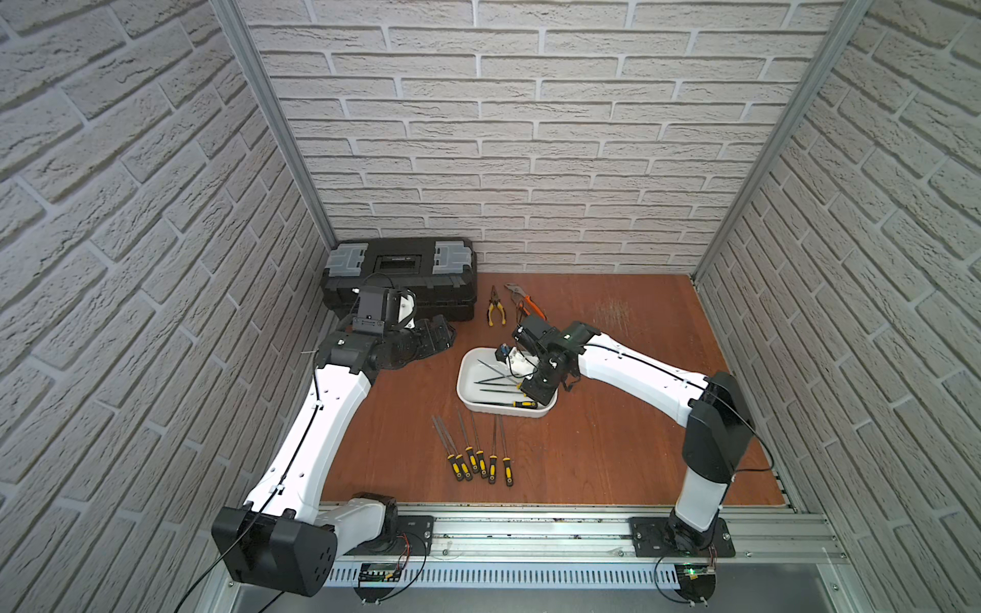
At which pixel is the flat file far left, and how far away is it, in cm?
(453, 460), 84.8 cm
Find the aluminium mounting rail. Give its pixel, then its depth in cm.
(465, 537), 76.8 cm
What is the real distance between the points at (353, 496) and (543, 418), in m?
0.450
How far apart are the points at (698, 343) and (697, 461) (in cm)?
65.4
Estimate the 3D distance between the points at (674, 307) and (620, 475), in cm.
56.5
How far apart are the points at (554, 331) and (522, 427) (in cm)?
34.1
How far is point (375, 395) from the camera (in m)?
0.959
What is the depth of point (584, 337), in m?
0.611
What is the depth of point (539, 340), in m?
0.665
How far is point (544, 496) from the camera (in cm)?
81.2
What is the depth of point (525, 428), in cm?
90.6
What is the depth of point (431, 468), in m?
0.841
